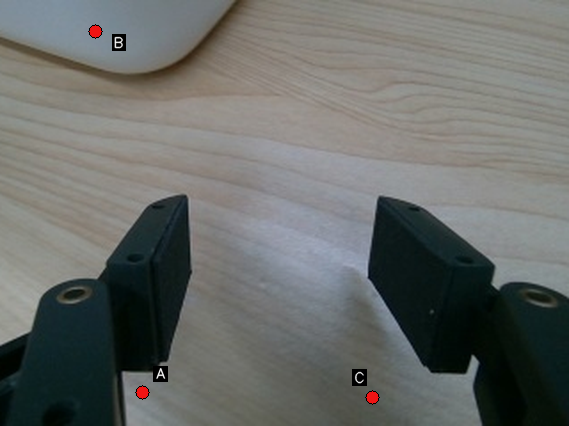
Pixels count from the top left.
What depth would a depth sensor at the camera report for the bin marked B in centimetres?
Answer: 13.2 cm
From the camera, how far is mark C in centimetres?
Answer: 10.5 cm
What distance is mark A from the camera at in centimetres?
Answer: 10.4 cm
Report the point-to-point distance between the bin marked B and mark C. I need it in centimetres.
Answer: 14.9 cm
